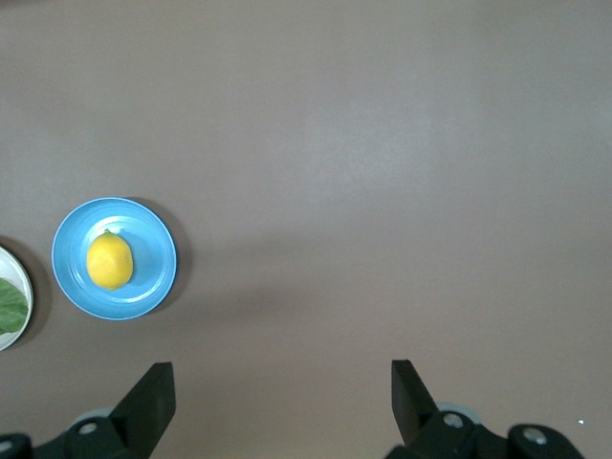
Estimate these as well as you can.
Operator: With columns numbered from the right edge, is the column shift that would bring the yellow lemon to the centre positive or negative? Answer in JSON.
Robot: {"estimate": "negative"}
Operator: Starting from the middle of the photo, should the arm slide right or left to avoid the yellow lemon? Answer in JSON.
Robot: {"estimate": "right"}
